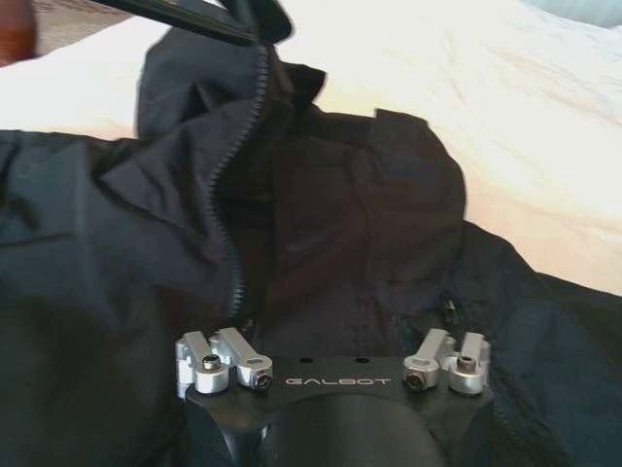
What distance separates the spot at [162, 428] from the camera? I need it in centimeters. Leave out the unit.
18.0
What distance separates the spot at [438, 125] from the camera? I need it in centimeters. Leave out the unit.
46.9
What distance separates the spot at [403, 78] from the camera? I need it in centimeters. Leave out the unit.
53.0
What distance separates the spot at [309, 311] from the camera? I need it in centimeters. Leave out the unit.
23.7
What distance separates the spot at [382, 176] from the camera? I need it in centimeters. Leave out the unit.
30.3
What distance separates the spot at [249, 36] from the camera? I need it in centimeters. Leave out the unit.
20.0
